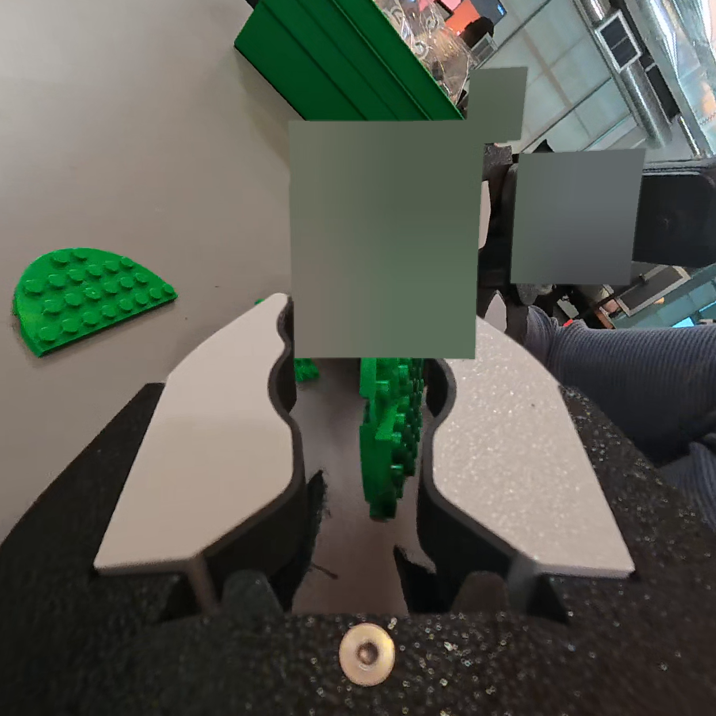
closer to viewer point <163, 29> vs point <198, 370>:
Point <198, 370>.
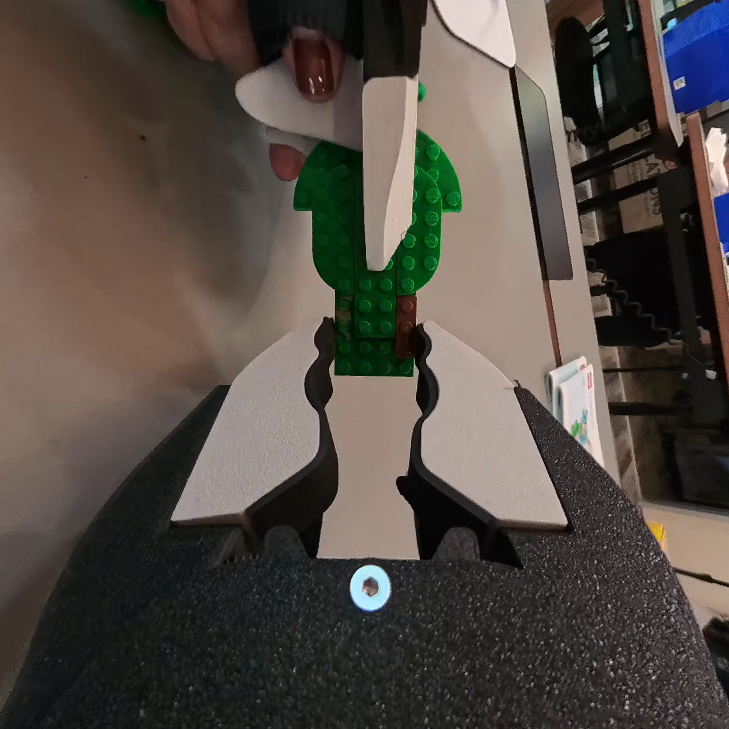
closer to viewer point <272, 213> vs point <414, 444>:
Point <414, 444>.
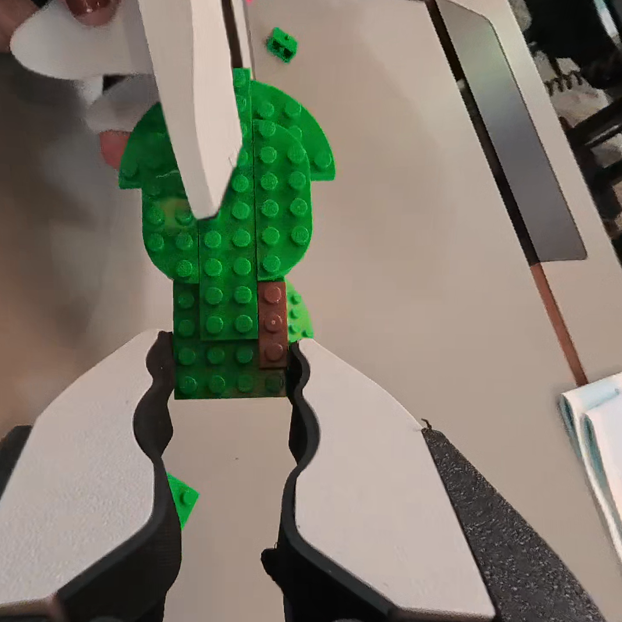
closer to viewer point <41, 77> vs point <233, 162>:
Point <233, 162>.
